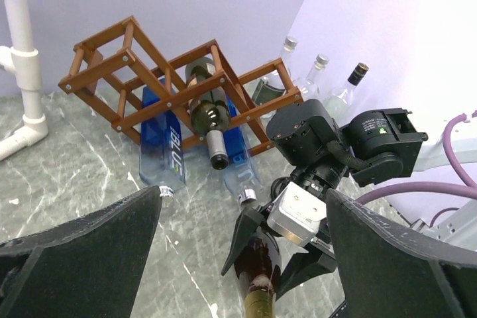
Q1. If the blue bottle seen at (162, 162) were shoved sideways into the wine bottle seen at (258, 262), which side of the blue bottle seen at (162, 162) would take the hit, right or left, as the camera sees it?
[a] left [b] right
A1. [b] right

Q2. In a coordinate system for this image where y increases upward, would the blue bottle seen at (162, 162) get a higher y value than the wine bottle seen at (258, 262)?
[a] yes [b] no
A2. [a] yes

Q3. If I drag the blue bottle seen at (162, 162) straight toward the wine bottle seen at (258, 262), which way does it move in the image, left or right?
[a] left [b] right
A3. [b] right

Q4. Reading the photo right to left like a line of Arabic text, do you come to the brown lattice rack seen at (78, 83) after or before the photo's centre?
[a] before [b] after
A4. [b] after

